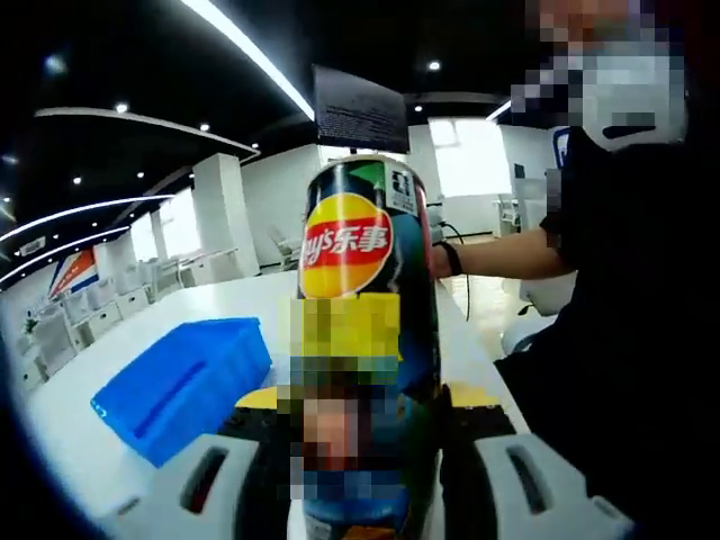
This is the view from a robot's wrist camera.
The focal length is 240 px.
Measured in 3D, the distance from point (375, 341) to point (218, 163) is 4.7 m.
Along the optical axis, point (227, 142) is offset behind point (404, 419) by 3.0 m.
Seen from the camera, point (511, 114) lies at a depth of 3.5 m.
Point (446, 168) appears at a camera distance of 4.2 m.
Point (194, 239) sits 4.3 m from the camera.
In camera coordinates, point (218, 163) has a depth of 3.3 m.
